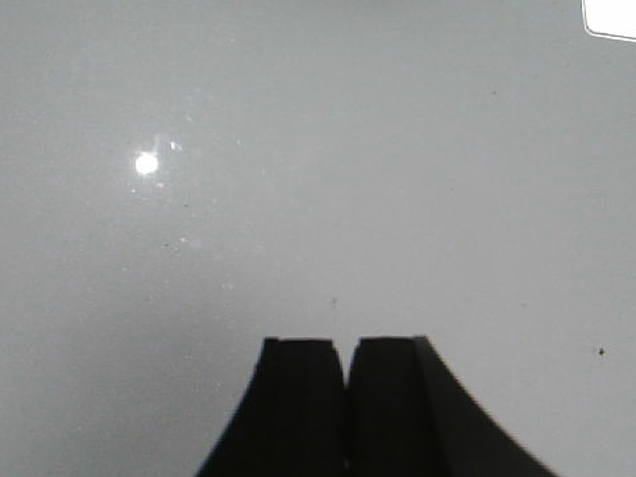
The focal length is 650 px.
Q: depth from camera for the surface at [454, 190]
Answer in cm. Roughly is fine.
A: 40cm.
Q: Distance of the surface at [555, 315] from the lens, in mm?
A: 366mm.
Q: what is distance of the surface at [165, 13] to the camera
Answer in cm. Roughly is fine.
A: 44cm.
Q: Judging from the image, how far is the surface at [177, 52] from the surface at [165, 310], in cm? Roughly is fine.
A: 18cm.
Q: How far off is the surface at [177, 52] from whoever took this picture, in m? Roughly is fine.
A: 0.43m.
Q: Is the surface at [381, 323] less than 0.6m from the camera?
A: Yes.
